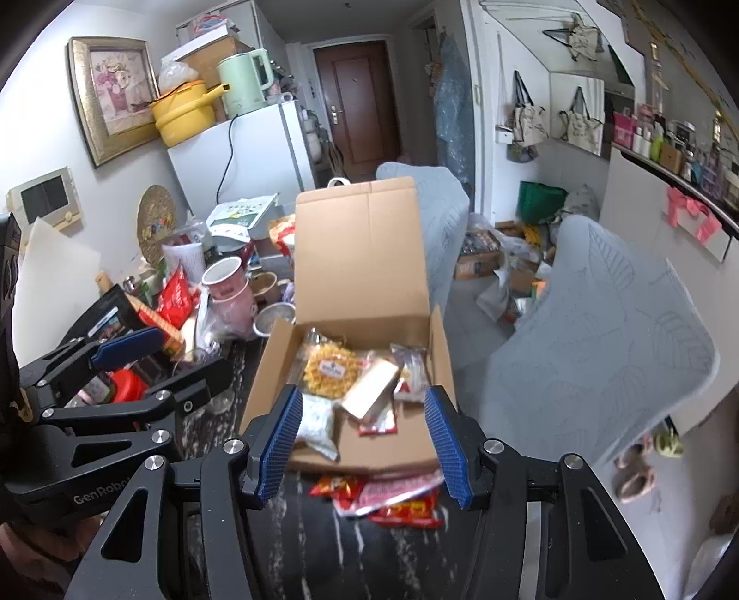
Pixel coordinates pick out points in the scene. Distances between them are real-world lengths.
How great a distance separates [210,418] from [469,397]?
611 mm

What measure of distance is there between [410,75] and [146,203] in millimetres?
2967

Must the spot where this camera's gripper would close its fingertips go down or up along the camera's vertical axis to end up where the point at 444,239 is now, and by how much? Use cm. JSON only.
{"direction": "up", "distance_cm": 19.2}

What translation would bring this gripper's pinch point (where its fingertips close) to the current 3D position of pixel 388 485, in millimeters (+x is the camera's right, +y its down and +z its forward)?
(30, 183, 189)

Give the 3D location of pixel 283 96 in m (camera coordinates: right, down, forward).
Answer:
(-0.297, -0.804, 0.786)

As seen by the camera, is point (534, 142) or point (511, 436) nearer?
point (511, 436)

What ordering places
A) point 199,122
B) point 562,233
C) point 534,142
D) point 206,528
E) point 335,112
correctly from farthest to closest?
point 335,112 → point 534,142 → point 199,122 → point 562,233 → point 206,528

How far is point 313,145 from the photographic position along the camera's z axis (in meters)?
1.341

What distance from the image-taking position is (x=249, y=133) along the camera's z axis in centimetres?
77.1

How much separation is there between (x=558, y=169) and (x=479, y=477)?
2338mm

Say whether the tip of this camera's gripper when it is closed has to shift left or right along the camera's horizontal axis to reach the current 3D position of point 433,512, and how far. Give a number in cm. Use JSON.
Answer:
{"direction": "right", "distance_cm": 9.2}

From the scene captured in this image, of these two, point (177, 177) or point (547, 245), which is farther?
point (547, 245)

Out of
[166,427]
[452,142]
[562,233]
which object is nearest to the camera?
[166,427]

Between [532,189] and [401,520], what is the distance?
6.875ft

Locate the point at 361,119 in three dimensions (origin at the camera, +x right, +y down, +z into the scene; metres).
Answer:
(-0.029, -2.511, 3.038)

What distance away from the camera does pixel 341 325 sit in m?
0.478

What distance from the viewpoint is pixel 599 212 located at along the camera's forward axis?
1253 mm

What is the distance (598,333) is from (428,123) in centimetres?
268.1

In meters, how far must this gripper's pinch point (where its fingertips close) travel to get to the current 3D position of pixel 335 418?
0.334

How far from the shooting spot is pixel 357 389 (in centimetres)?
41.3

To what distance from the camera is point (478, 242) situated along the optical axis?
1.631 meters

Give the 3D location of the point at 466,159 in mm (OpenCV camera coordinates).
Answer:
(715, -1084, 1678)

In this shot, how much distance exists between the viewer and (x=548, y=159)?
152.0 centimetres

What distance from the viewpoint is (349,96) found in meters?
2.802

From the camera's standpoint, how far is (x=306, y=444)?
0.390 m

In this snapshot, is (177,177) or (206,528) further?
(177,177)

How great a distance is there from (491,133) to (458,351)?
1.372m
